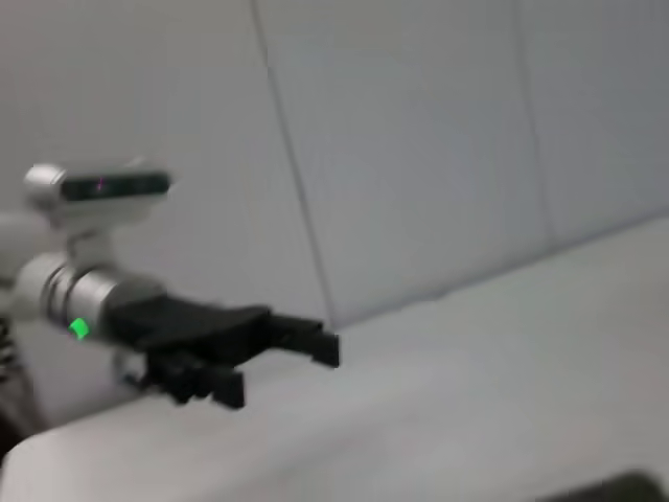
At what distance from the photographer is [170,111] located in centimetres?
80.2

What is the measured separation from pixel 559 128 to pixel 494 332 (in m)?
0.40

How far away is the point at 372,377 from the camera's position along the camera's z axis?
0.72 metres

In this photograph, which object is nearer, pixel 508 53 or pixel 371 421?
pixel 371 421

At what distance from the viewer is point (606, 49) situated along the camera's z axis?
1002mm

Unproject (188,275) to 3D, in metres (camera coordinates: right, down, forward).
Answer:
(-0.202, 0.030, 0.843)

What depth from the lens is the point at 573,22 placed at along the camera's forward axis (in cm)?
97.6

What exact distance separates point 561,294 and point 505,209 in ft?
0.63

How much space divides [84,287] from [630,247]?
0.82m

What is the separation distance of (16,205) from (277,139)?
32.9 cm

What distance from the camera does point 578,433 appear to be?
1.719 feet

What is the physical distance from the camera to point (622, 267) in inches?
35.69

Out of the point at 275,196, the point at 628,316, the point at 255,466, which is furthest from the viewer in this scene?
the point at 275,196

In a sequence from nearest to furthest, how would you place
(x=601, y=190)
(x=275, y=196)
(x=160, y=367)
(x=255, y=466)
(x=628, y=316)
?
1. (x=160, y=367)
2. (x=255, y=466)
3. (x=628, y=316)
4. (x=275, y=196)
5. (x=601, y=190)

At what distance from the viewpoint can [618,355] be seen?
25.33 inches

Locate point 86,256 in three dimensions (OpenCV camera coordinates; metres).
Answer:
(-0.201, 0.003, 0.504)

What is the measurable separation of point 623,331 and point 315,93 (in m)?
0.48

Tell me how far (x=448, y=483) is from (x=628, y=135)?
769mm

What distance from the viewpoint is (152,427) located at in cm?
72.7

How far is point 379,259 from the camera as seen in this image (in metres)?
0.93

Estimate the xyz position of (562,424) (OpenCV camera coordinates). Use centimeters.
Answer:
(18.9, 14.6, 54.4)

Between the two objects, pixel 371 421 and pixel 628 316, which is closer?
pixel 371 421

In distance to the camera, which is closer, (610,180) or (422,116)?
(422,116)
